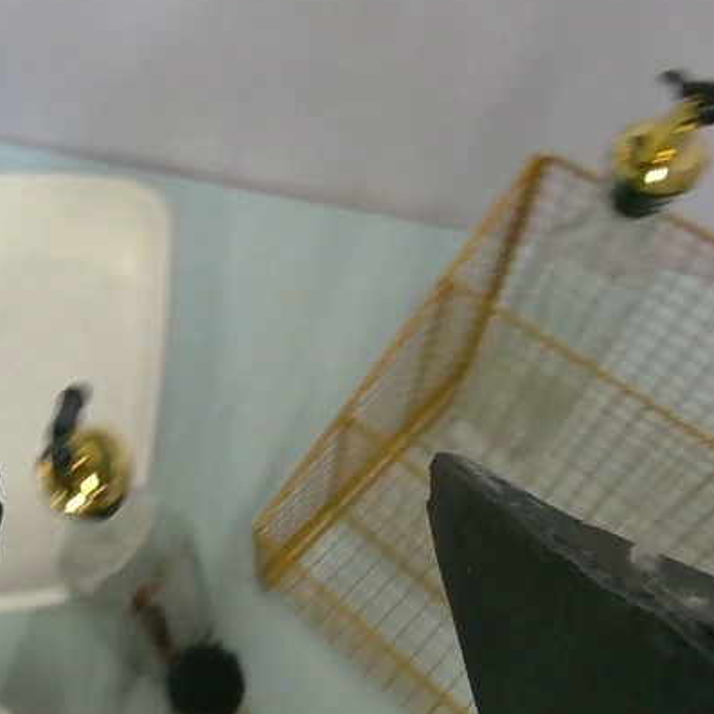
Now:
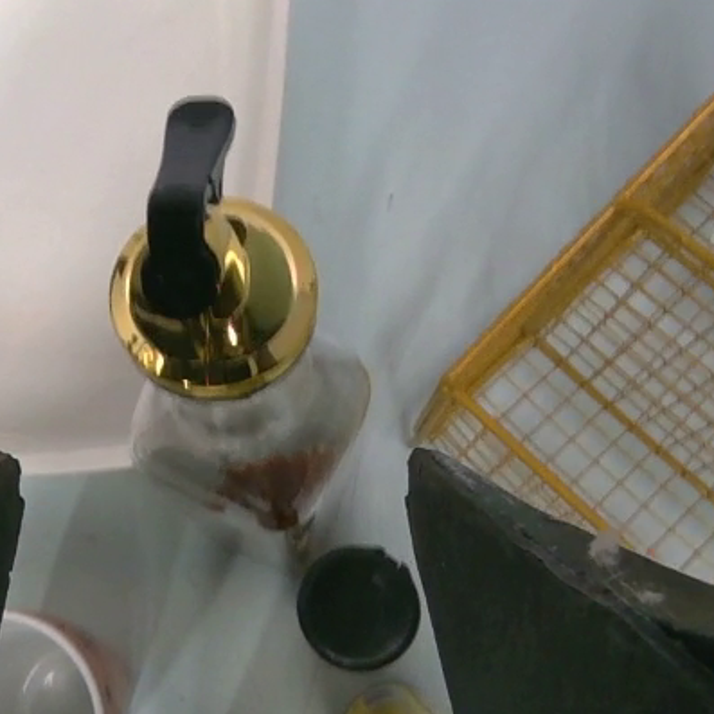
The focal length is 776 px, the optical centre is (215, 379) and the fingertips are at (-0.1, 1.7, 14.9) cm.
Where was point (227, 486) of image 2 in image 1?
[107, 581]
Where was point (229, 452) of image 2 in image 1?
[102, 557]
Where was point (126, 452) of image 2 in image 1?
[59, 591]
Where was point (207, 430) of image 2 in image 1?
[89, 543]
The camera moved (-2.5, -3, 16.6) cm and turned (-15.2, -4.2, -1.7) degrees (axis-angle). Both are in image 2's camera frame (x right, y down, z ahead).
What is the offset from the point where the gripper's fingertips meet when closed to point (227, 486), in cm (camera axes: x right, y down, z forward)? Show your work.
In image 1: (107, 581)
Lens distortion: small
Corrected for the turn = (107, 581) rotated by (15.2, 4.2, 1.7) degrees = (165, 368)
Parallax in y = 368 − 486 = -118 px
Pixels from centre = 368 − 379 = -11 px
Depth = (focal length × move down − pixels from centre × move ahead) ÷ parallax = (776 × (-3) − (-11) × 16.6) ÷ (-118) = (-2328 − (-182.6)) ÷ (-118) = -2145.4 ÷ (-118) = 18.2 cm
Right of the camera = (x − centre x) × depth ÷ focal length = (227 − 215) × 18.2 ÷ 776 = 0.3 cm
Down from the camera = (y − centre y) × depth ÷ focal length = (486 − 379) × 18.2 ÷ 776 = 2.5 cm
From the fingertips = (right, down, depth) − fingertips = (0.3, 2.5, 18.2) − (-0.1, 1.7, 14.9) = (0.4, 0.8, 3.3) cm
Is that point where the fingertips would close? no
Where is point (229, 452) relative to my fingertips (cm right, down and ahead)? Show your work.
In image 1: (102, 557)
Lens distortion: small
Corrected for the turn = (102, 557) rotated by (15.2, 4.2, 1.7) degrees = (160, 345)
Parallax in y = 345 − 452 = -107 px
Pixels from centre = 345 − 379 = -34 px
Depth = (focal length × move down − pixels from centre × move ahead) ÷ parallax = (776 × (-3) − (-34) × 16.6) ÷ (-107) = (-2328 − (-564.4)) ÷ (-107) = -1763.6 ÷ (-107) = 16.5 cm
Right of the camera = (x − centre x) × depth ÷ focal length = (229 − 215) × 16.5 ÷ 776 = 0.3 cm
Down from the camera = (y − centre y) × depth ÷ focal length = (452 − 379) × 16.5 ÷ 776 = 1.6 cm
From the fingertips = (right, down, depth) − fingertips = (0.3, 1.6, 16.5) − (-0.1, 1.7, 14.9) = (0.4, -0.1, 1.6) cm
Is that point where the fingertips would close? maybe
